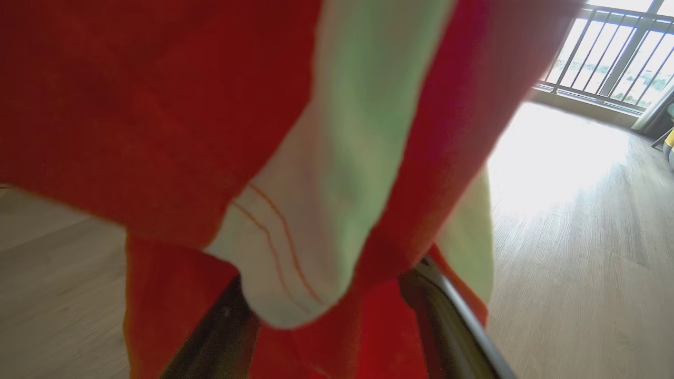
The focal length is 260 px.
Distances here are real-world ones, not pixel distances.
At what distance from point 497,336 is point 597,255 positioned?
637mm

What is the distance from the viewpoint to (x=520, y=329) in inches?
25.58

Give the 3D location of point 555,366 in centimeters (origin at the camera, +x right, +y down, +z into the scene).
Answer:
(51.0, 41.1, 57.9)

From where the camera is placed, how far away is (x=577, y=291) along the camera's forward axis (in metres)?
0.766

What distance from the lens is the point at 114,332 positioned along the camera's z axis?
1.763 ft

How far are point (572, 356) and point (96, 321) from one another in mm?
1103

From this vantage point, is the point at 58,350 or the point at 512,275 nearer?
the point at 58,350

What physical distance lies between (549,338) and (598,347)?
0.422 feet

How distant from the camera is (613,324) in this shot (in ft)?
2.233

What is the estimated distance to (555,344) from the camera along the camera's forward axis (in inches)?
24.51

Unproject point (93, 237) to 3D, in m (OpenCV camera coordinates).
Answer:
(-0.716, 0.144, 0.747)

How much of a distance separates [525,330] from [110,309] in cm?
100.7

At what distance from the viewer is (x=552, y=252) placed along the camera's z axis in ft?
2.971

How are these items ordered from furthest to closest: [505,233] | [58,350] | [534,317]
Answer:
[505,233]
[534,317]
[58,350]

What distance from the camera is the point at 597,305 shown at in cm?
72.9

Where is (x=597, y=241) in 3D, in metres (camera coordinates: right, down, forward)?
(1.020, 0.207, 0.981)

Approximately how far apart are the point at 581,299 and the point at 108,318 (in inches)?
49.03

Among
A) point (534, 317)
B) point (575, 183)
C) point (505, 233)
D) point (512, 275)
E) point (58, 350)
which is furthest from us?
point (575, 183)

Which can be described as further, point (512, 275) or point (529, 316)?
point (512, 275)

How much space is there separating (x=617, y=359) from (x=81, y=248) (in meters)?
1.439

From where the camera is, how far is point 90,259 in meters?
0.685

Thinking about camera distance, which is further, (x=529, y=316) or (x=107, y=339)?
(x=529, y=316)

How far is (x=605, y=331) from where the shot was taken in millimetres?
660
